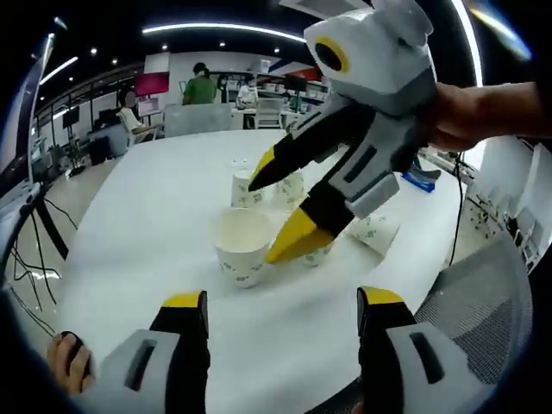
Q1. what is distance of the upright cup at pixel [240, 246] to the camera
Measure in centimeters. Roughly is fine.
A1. 19 centimeters.

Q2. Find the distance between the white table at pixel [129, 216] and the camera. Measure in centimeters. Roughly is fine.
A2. 30 centimeters.

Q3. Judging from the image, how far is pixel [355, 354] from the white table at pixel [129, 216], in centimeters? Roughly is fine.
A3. 47 centimeters.

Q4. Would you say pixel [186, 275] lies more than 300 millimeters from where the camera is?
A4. Nope.

